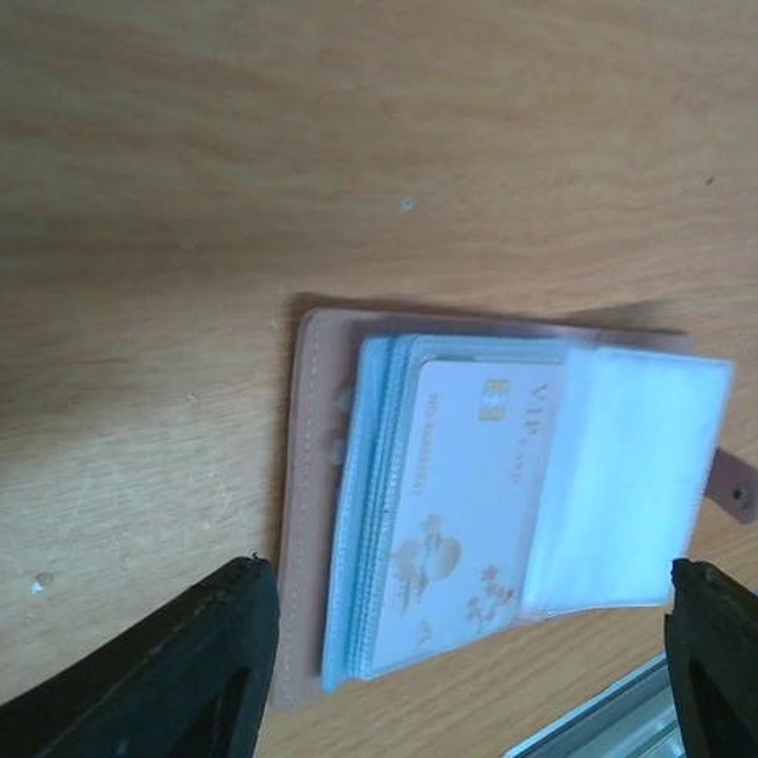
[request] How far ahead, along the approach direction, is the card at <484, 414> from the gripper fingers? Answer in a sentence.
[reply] In the gripper's forward direction, the gap from the tips to the card at <484, 414> measures 7.4 cm.
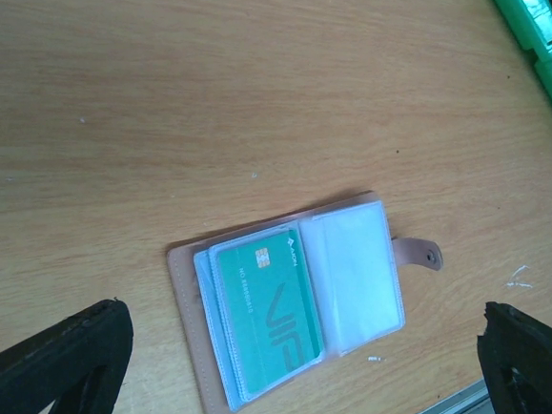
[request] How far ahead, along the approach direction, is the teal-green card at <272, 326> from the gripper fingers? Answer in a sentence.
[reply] In the gripper's forward direction, the gap from the tips to the teal-green card at <272, 326> measures 9.6 cm.
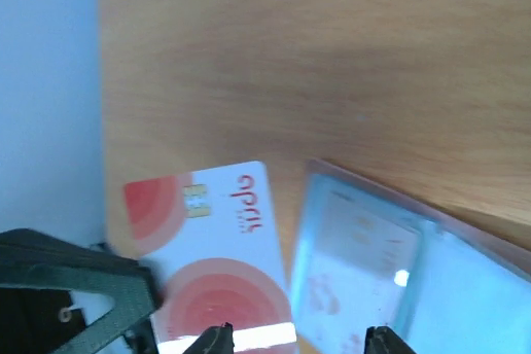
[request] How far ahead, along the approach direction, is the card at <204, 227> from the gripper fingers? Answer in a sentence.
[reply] In the gripper's forward direction, the gap from the tips to the card at <204, 227> measures 5.0 cm.
